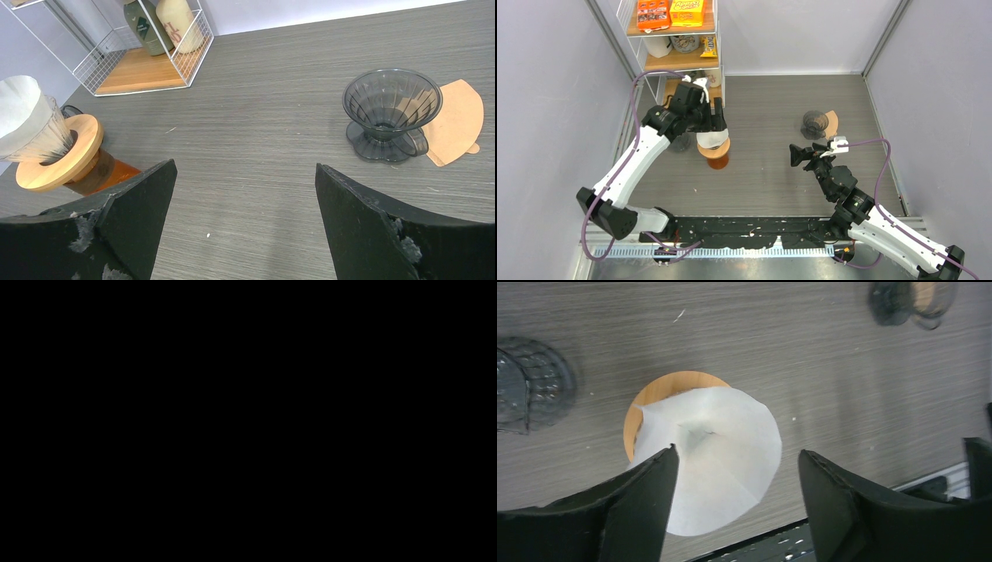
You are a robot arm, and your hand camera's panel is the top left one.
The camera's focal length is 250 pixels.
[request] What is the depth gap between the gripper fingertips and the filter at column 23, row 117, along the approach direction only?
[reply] 105 millimeters
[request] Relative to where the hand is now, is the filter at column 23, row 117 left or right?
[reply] left
